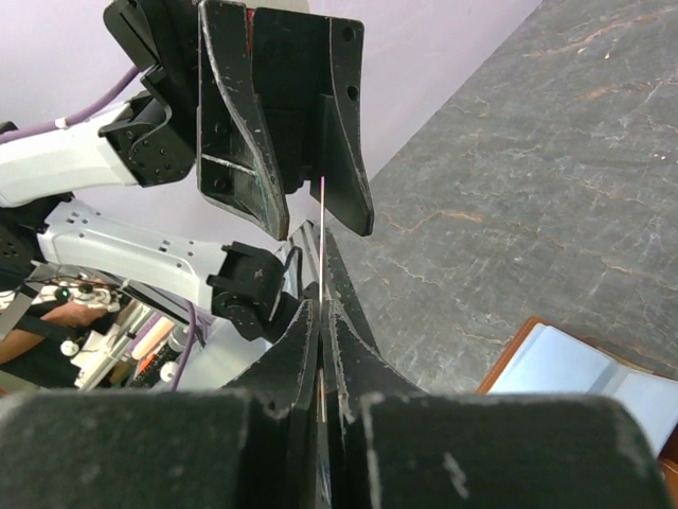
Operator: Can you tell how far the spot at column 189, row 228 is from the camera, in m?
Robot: approximately 0.804 m
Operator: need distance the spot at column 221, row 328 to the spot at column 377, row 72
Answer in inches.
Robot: approximately 20.6 in
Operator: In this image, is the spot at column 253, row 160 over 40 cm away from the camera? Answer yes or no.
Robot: no
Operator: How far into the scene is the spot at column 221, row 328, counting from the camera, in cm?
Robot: approximately 84.1 cm
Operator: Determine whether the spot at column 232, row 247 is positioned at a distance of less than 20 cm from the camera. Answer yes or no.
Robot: no
